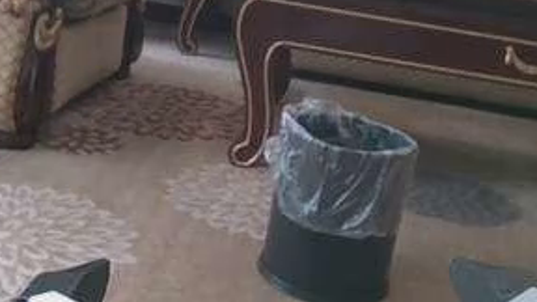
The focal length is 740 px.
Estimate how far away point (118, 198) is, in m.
1.468
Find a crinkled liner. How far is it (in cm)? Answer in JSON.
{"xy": [342, 164], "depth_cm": 111.2}
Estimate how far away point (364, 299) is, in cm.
117.9
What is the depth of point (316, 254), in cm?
114.9
